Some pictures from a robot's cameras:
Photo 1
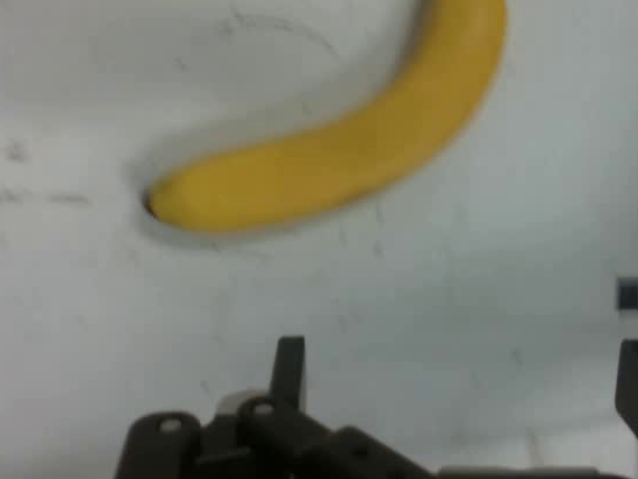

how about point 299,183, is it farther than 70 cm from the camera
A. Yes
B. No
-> B.
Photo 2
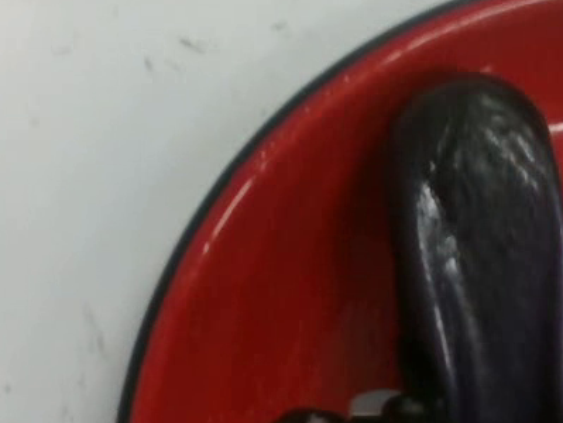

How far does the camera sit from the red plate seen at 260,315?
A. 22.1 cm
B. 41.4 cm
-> A.
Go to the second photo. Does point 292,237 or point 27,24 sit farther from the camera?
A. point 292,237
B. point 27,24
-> B.
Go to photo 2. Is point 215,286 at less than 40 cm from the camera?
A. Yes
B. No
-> A.
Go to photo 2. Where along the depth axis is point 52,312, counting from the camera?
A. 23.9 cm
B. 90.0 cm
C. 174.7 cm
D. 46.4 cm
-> A.
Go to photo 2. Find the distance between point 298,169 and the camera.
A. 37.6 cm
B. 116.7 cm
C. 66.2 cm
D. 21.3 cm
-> D.
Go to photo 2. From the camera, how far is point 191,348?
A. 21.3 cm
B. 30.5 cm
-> A.
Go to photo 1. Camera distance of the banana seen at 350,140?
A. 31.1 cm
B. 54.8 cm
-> A.
